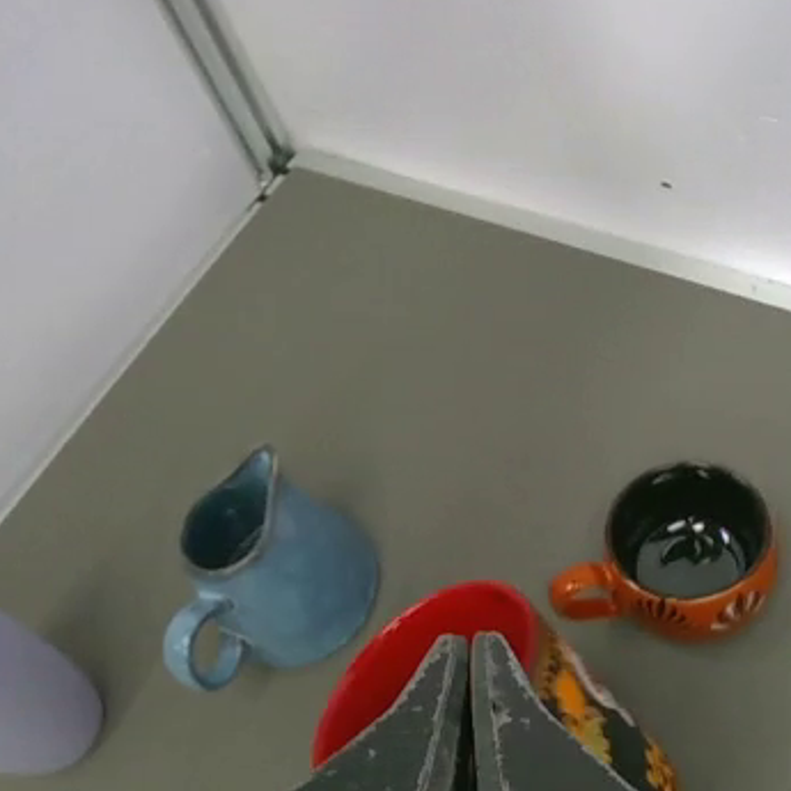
The blue mug near (280, 569) - right of the hand or not?
no

Distance the end effector must still advance to draw level with the blue mug near (280, 569)?
7.3 inches

